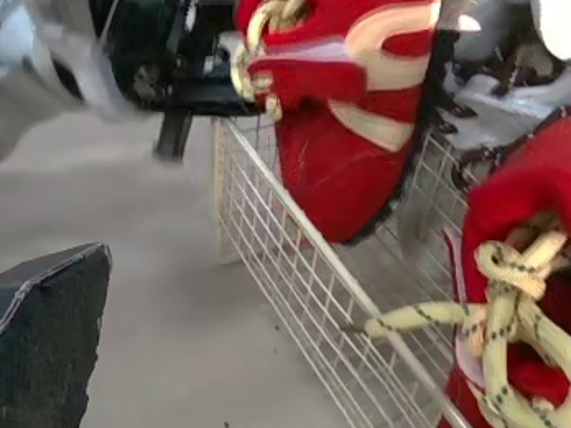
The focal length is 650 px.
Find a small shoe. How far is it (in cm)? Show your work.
Position in the image: (338, 10)
Edge pixels: (248, 50), (432, 56)
Apparent size = sqrt((432 - 248)^2 + (56 - 50)^2) = 184 px
True size ≈ 6.7 cm
Depth = focal length * true size / apparent size = 650 * 6.7 / 184 = 23.7 cm
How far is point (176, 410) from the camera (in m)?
0.29
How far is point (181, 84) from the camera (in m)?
0.29
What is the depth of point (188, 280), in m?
0.35
